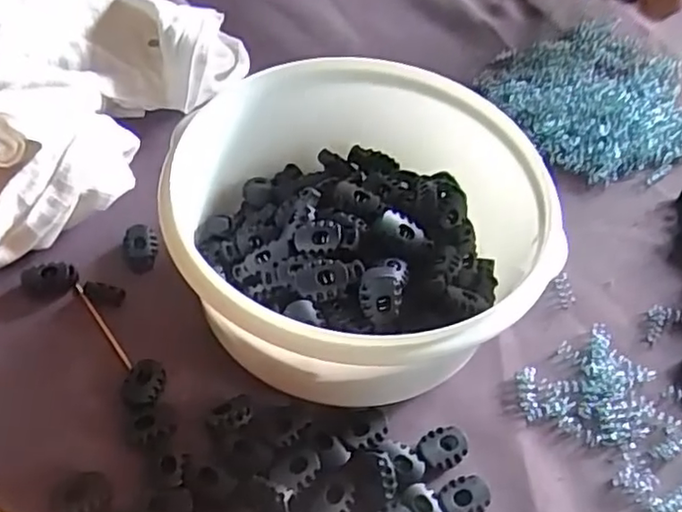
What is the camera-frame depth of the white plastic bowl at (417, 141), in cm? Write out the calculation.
Opposite edges: (160, 231), (564, 231)
Physical size across the line of sight: about 18.5 cm
Size in pixels = 564 - 160 = 404 px
Focal length: about 640 px
Depth = focal length * physical size / size in pixels = 640 * 18.5 / 404 = 29.3 cm
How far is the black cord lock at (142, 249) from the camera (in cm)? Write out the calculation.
Opposite edges: (140, 223), (140, 273)
Physical size across the line of sight: about 2.5 cm
Size in pixels = 273 - 223 = 50 px
Depth = focal length * physical size / size in pixels = 640 * 2.5 / 50 = 32.0 cm
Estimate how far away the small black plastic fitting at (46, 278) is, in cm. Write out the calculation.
Opposite edges: (21, 286), (78, 274)
Physical size across the line of sight: about 2.8 cm
Size in pixels = sqrt((78 - 21)^2 + (286 - 274)^2) = 58 px
Depth = focal length * physical size / size in pixels = 640 * 2.8 / 58 = 30.9 cm
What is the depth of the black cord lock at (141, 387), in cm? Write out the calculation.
Opposite edges: (144, 359), (143, 408)
Physical size across the line of sight: about 2.2 cm
Size in pixels = sqrt((144 - 143)^2 + (408 - 359)^2) = 49 px
Depth = focal length * physical size / size in pixels = 640 * 2.2 / 49 = 28.7 cm
